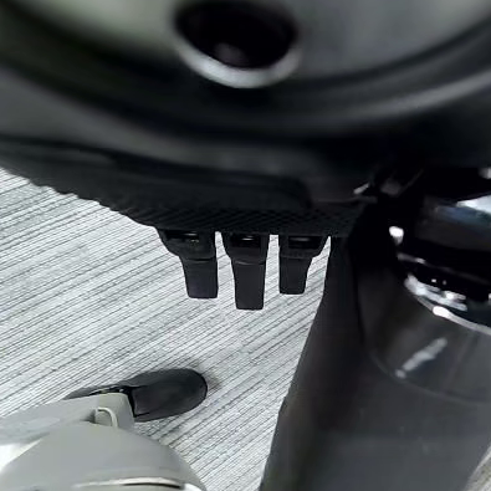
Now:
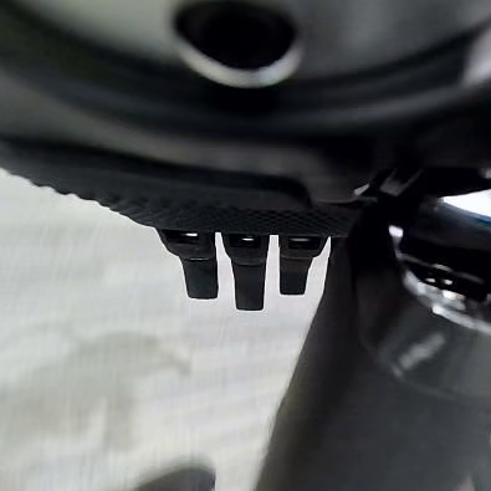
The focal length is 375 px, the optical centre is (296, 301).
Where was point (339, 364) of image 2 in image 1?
on the gripper
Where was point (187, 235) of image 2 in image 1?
on the gripper
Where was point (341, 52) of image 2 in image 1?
on the gripper
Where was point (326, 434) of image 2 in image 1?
on the gripper
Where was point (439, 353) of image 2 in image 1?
on the gripper
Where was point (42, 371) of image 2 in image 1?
out of view
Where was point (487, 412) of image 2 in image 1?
on the gripper
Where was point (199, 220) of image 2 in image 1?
on the gripper
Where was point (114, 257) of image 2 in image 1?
out of view
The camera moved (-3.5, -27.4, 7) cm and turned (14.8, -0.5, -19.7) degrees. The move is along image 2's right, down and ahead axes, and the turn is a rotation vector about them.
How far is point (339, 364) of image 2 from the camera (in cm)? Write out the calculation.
Match in image 1: it moves with the camera, so can't triangulate
Depth by eye ≈ 8.2 cm
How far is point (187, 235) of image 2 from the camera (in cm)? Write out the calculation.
Match in image 1: it moves with the camera, so can't triangulate
Depth by eye ≈ 11.5 cm
